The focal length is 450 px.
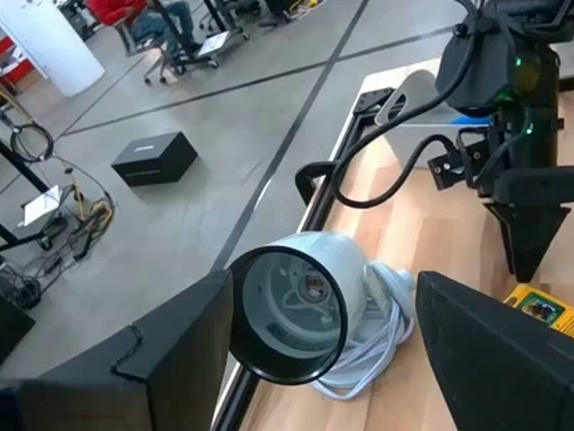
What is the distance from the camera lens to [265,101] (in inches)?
121.92

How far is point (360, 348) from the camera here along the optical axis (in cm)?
43.4

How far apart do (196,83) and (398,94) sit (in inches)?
142.65

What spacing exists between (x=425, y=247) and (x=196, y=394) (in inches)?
19.04

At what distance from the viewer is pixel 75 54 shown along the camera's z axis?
15.357 feet

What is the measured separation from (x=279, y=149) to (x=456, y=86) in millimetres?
2219

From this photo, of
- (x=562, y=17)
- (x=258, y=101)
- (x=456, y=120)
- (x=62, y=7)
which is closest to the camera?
(x=562, y=17)

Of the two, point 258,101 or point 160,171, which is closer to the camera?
point 160,171

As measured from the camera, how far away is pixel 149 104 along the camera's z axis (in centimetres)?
411.9

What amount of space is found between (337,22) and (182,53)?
4.935 feet

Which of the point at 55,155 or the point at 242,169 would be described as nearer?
the point at 242,169

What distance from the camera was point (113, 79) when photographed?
505.7 centimetres

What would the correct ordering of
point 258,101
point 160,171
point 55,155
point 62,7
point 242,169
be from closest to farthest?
point 242,169
point 160,171
point 258,101
point 55,155
point 62,7

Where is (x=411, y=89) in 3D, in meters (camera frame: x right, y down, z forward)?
(0.184, -0.187, 0.659)

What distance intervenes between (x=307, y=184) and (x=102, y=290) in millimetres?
2000

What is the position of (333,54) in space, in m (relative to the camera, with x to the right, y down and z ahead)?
(0.326, -1.141, 3.156)

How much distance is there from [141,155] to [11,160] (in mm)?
886

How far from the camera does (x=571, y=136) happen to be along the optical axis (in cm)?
54.5

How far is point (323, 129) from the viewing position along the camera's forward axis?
250.0 cm

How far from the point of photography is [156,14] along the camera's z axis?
400.7 cm

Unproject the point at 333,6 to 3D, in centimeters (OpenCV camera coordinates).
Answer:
(39.9, -181.6, 385.0)

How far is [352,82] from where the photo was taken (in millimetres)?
2729

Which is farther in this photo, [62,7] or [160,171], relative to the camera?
[62,7]
